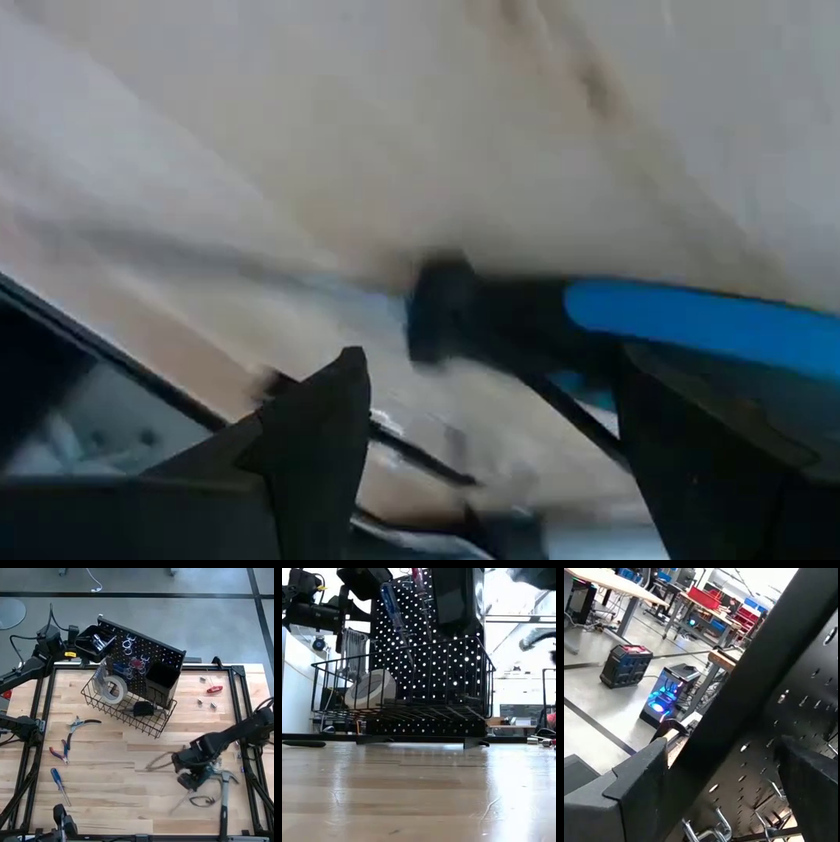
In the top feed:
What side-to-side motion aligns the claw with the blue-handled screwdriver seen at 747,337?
right 6.0 cm
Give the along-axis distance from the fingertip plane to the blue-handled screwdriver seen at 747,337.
roughly 1.0 cm
